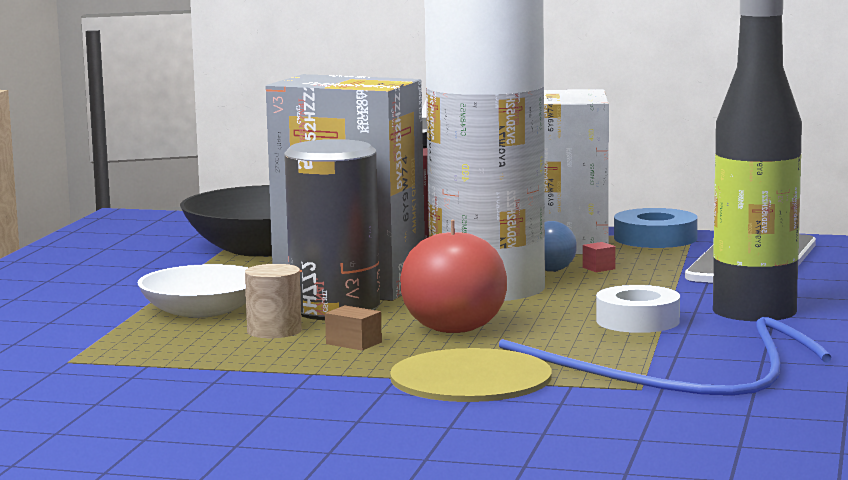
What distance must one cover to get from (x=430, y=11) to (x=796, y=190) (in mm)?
293

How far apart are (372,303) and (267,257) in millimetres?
209

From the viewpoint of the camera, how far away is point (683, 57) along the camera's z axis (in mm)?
1833

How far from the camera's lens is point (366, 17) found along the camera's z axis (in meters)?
1.906

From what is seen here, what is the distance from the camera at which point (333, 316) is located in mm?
1253

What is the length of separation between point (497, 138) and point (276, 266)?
0.187m

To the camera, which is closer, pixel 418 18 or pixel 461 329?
pixel 461 329

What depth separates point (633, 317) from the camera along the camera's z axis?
127.3cm

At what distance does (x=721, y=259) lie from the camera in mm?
1306

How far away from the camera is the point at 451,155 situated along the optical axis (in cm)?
134.7

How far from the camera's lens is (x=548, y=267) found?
143.6 cm

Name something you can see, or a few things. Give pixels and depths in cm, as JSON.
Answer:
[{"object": "coaster", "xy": [471, 375], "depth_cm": 117.1}]

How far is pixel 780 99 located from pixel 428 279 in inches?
10.83

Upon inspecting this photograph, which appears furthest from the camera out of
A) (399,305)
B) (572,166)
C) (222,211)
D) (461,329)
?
(222,211)

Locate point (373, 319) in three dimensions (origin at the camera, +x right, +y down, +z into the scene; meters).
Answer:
(-0.034, 0.054, 1.251)

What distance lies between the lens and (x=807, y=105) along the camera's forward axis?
1813 mm

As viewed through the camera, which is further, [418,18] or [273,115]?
[418,18]

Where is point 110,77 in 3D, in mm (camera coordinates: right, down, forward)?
(-608, -315, 3562)
